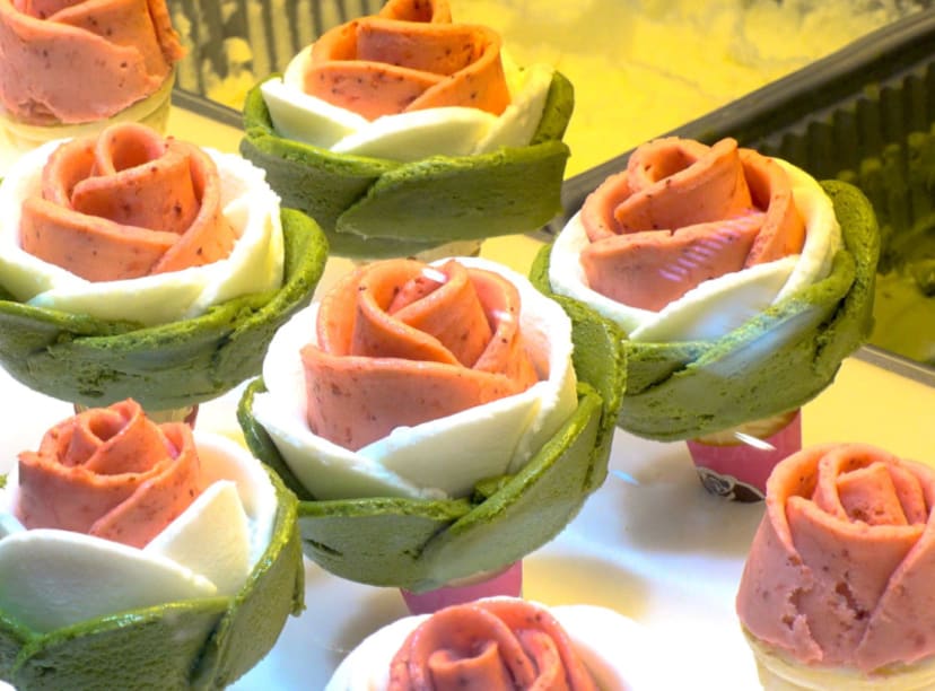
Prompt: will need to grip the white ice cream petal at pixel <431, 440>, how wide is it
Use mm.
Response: 72

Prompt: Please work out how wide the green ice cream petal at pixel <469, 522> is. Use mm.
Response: 79

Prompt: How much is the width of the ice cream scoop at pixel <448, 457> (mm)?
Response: 77

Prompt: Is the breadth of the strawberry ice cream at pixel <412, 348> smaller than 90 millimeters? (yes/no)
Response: Yes.

